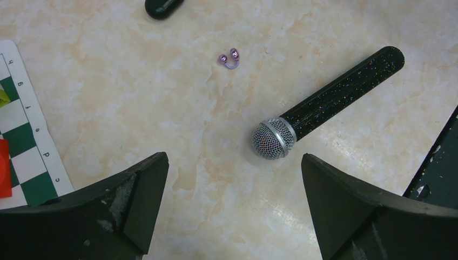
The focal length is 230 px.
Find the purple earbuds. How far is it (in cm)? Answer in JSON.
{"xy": [235, 54], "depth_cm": 32.5}
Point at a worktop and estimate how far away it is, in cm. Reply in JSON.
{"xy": [135, 108], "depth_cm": 32.3}
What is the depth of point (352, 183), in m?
0.10
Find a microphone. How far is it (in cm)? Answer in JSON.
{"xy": [324, 103], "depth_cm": 29.3}
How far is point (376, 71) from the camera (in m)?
0.30
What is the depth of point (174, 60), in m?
0.34
